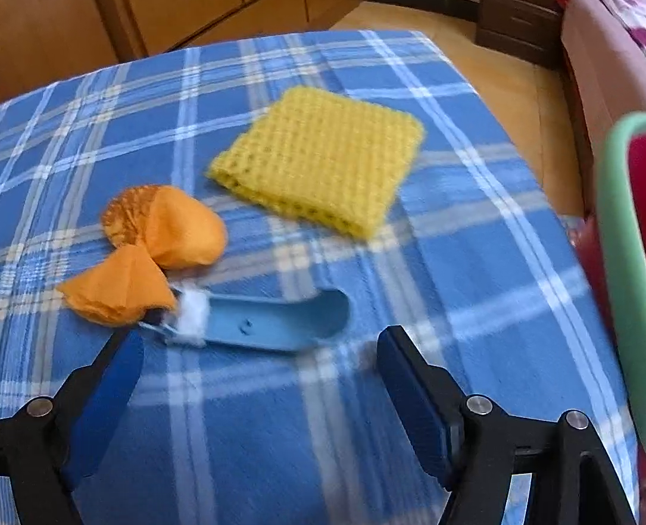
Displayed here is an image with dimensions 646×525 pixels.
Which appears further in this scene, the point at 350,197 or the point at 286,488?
the point at 350,197

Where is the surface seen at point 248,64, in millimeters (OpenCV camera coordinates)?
(-52, -148, 244)

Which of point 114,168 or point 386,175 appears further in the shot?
point 114,168

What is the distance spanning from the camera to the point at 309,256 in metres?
0.15

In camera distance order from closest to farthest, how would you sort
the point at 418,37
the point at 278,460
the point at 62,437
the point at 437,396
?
the point at 62,437 < the point at 437,396 < the point at 278,460 < the point at 418,37

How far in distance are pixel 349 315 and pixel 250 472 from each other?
6.1 cm

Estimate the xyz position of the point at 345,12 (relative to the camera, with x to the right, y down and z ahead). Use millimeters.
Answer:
(163, -1241, 1546)

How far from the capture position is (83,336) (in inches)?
5.06

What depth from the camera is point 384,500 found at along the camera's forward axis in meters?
0.10

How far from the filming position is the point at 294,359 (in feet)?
0.41

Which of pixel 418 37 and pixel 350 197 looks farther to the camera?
pixel 418 37

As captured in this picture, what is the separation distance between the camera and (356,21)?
5.045 ft

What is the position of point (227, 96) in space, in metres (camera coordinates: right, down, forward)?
(-0.061, -0.110, 0.220)

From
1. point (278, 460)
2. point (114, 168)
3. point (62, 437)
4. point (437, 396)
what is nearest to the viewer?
point (62, 437)

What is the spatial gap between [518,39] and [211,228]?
1.78 m

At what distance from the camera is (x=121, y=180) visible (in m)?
0.18

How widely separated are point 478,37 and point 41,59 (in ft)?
5.54

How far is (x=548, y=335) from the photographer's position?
0.12m

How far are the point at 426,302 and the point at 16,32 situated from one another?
80.7cm

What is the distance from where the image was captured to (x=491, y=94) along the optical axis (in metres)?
1.18

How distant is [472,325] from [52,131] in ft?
0.99

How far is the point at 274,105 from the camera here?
18.2 centimetres

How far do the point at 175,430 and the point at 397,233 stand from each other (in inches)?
4.57
